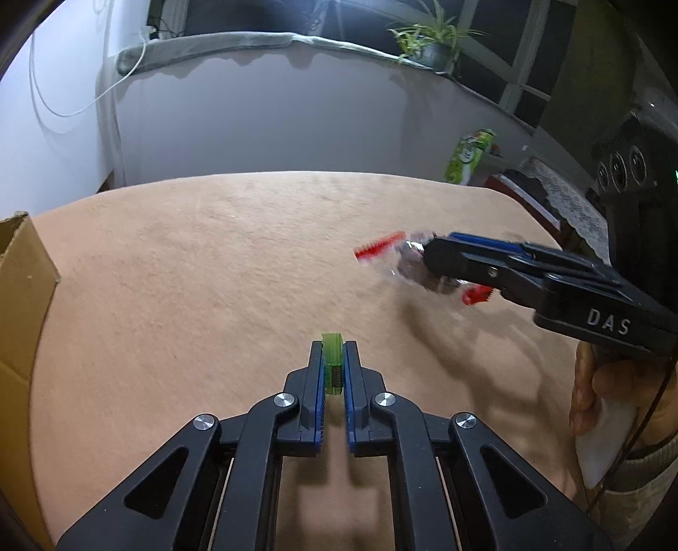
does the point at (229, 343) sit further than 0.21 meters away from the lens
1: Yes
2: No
2
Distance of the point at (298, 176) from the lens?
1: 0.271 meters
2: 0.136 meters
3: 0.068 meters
1
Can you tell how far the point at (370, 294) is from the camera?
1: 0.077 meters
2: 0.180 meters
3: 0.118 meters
2
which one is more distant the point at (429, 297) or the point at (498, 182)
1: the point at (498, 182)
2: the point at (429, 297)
1
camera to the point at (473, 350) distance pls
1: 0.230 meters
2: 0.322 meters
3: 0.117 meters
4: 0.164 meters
4
